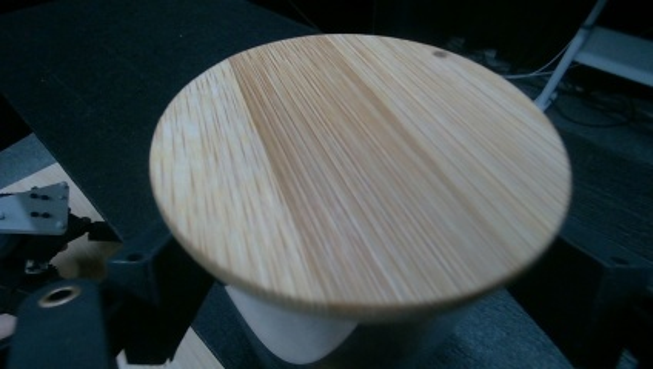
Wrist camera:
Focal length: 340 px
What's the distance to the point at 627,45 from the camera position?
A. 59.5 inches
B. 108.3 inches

A

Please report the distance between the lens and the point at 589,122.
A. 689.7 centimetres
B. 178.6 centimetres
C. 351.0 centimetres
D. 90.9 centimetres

B

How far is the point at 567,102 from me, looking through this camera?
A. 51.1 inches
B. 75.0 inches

B

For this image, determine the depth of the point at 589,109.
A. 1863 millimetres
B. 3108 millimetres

A

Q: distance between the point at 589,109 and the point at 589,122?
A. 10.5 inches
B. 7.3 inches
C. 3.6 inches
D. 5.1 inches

D

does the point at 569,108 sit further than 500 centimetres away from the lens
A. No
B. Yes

A

